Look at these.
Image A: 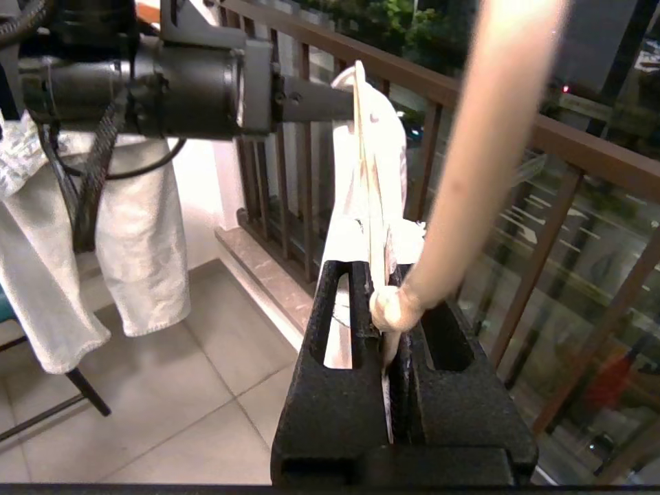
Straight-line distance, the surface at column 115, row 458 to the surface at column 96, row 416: 18 cm.
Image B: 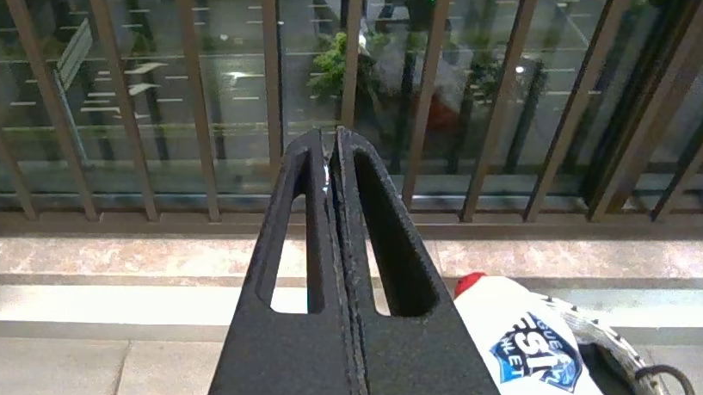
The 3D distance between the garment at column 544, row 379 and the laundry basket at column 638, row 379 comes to 18 cm.
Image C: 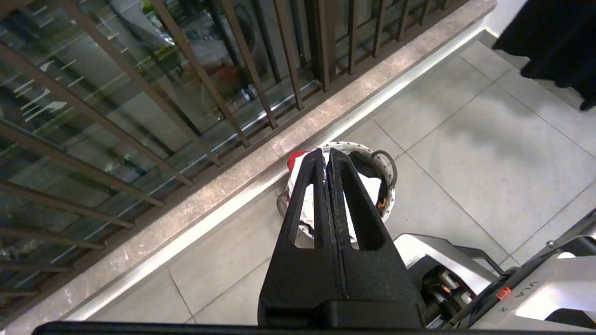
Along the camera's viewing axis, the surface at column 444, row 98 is 147 cm out.
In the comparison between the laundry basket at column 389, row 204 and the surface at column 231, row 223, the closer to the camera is the laundry basket at column 389, row 204.
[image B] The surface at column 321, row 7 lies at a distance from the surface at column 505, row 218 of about 67 cm.
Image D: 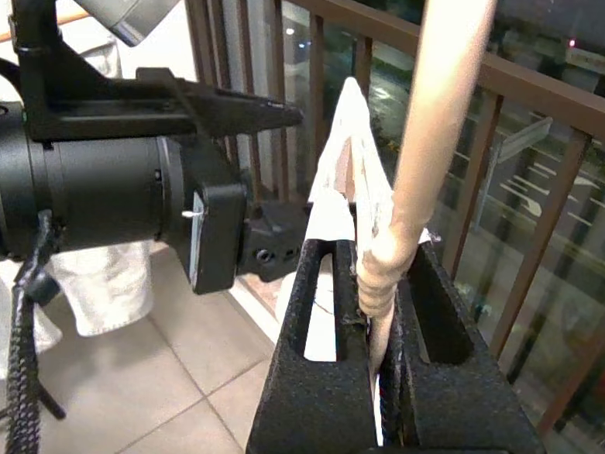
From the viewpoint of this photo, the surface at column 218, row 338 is 161 cm away.
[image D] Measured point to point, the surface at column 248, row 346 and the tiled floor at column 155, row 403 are 31 cm apart.
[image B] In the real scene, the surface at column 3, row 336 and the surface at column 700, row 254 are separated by 157 cm, point to point.
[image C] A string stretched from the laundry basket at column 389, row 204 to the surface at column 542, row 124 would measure 94 cm.
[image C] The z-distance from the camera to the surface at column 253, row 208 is 139 cm.
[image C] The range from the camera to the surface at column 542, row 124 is 138 cm.
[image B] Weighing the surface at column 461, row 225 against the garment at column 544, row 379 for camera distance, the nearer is the garment at column 544, row 379.
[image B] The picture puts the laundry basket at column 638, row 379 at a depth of 91 cm.
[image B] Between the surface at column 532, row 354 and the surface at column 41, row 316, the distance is 107 cm.
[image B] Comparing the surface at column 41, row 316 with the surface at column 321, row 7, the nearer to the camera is the surface at column 321, row 7.
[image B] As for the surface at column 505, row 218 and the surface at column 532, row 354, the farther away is the surface at column 505, row 218.
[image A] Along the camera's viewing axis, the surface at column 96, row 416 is 147 cm out.
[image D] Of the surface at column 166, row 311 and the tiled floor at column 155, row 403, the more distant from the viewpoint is the surface at column 166, row 311.
